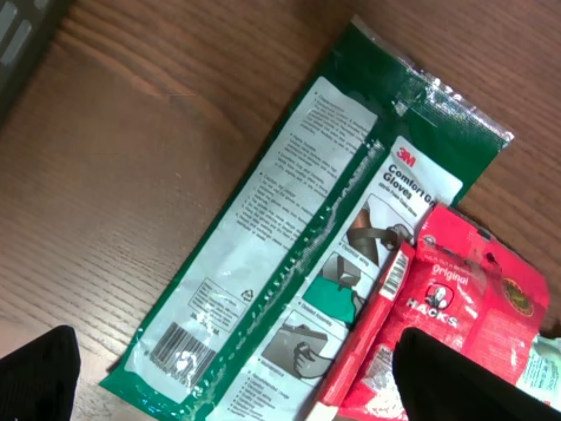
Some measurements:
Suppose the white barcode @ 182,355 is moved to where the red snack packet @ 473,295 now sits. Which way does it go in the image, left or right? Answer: Right
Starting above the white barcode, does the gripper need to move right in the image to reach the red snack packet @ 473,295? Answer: Yes
